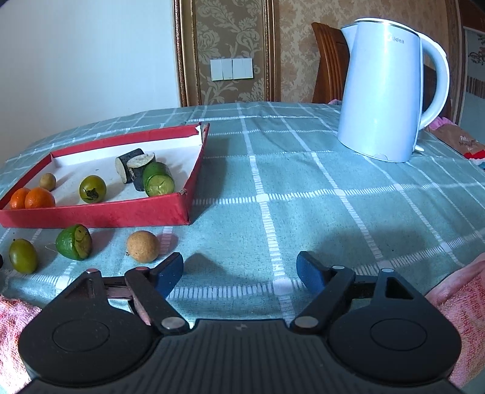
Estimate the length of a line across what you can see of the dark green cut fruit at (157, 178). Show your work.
Physical size ≈ 3.0 cm
Opposite edges: (142, 182), (171, 175)
Size in the image = √((171 − 142)² + (182 − 175)²) = 30 px
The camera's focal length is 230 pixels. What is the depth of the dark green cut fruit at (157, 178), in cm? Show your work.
Depth = focal length × physical size ÷ size in the image = 230 × 3.0 ÷ 30 = 23.0 cm
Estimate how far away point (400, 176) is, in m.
0.262
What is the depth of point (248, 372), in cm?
3.9
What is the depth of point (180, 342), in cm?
4.8
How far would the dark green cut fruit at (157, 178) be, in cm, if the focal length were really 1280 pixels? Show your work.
Depth = focal length × physical size ÷ size in the image = 1280 × 3.0 ÷ 30 = 128.0 cm
